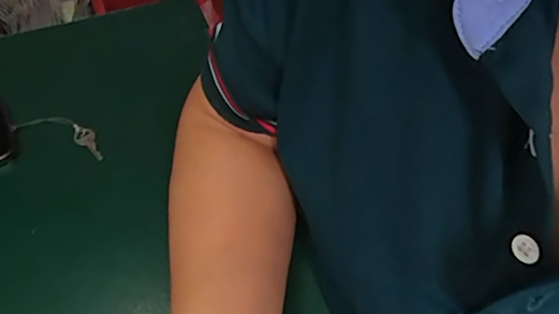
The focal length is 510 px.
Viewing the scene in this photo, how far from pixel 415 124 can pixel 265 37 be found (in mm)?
102

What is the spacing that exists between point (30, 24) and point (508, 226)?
147.2cm

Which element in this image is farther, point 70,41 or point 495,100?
point 70,41

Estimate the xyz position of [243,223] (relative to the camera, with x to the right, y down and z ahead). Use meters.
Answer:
(-0.022, 0.040, 0.308)

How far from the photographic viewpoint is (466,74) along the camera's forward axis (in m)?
0.195

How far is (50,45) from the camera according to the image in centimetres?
48.6

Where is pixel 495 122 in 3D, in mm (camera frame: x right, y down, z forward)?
(78, -12, 191)

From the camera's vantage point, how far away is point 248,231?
30.7 centimetres

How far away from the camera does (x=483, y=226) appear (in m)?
0.209

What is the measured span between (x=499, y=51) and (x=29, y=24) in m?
1.506

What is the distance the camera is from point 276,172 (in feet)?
1.131

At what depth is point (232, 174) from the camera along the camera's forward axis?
1.040 feet

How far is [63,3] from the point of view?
1417 mm

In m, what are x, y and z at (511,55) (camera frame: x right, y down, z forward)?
(0.072, -0.032, 0.163)

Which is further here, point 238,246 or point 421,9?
point 238,246

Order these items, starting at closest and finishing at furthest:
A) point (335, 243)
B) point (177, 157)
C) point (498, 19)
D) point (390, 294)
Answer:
point (498, 19)
point (390, 294)
point (335, 243)
point (177, 157)

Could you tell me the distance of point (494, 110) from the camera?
19.0 cm

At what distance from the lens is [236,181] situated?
31.7 centimetres

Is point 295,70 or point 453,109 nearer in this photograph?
point 453,109

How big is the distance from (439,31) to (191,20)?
15.36 inches

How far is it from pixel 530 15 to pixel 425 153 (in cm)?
6.9

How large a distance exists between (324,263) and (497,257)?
117 mm

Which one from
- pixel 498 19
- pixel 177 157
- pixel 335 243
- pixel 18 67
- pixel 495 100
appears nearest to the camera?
pixel 498 19
